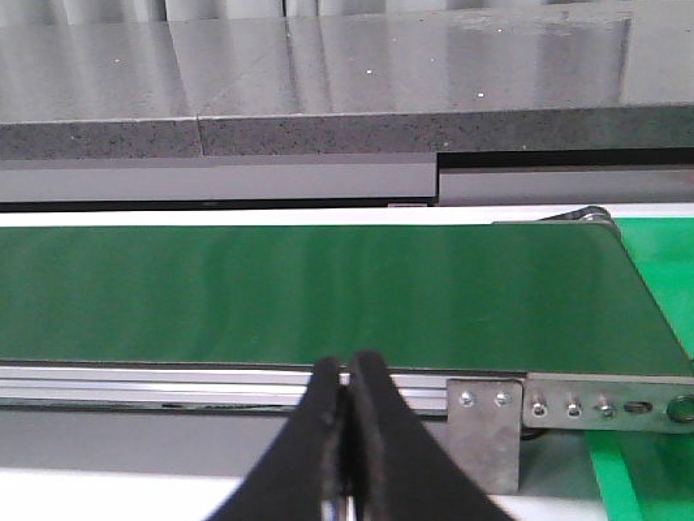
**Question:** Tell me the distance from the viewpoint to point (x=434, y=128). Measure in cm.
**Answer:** ~56.6 cm.

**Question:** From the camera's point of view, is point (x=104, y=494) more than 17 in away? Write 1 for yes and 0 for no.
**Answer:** 0

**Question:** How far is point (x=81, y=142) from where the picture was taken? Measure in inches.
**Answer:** ~23.9 in.

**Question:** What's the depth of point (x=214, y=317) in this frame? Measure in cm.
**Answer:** ~34.5 cm.

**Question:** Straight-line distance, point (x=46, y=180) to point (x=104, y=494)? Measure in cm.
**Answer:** ~41.2 cm.

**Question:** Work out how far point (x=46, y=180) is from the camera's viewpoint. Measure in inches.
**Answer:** ~25.5 in.

